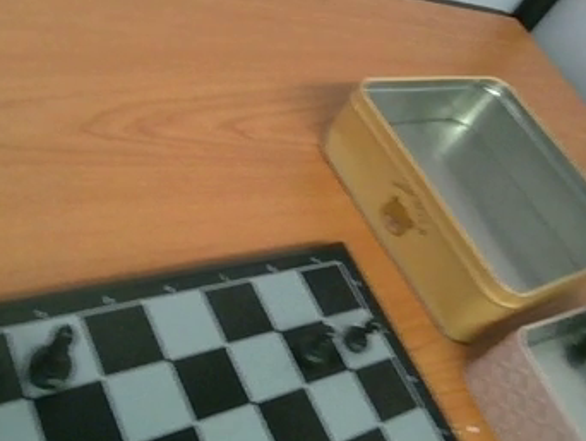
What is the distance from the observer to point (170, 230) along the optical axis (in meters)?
0.375

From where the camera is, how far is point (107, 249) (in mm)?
348

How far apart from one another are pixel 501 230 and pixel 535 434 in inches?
7.64

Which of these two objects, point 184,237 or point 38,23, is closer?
point 184,237

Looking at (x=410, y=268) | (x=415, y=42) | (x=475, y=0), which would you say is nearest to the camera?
(x=410, y=268)

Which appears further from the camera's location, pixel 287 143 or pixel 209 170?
pixel 287 143

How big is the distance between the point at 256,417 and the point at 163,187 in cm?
15.0

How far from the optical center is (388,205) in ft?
1.455

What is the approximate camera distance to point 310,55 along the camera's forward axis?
55.8cm

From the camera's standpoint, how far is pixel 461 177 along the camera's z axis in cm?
54.9

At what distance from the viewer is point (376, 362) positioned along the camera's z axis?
1.189 feet

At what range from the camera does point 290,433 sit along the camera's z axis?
12.27 inches

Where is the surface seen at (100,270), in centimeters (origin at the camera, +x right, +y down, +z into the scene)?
(-9.7, 2.5, 33.8)

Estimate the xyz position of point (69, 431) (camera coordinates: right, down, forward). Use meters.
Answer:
(-0.089, 0.084, 0.266)

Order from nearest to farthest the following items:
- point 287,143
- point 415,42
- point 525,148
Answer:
point 287,143, point 525,148, point 415,42

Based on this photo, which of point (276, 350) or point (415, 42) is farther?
point (415, 42)

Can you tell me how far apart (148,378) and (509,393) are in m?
0.210

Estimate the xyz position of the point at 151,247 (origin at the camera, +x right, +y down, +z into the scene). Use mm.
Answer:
(-76, 15, 361)

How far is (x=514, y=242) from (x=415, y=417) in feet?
0.730

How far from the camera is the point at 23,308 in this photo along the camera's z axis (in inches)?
11.39

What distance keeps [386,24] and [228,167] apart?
1.011 ft

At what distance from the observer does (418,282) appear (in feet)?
1.420

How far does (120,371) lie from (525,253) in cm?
34.7
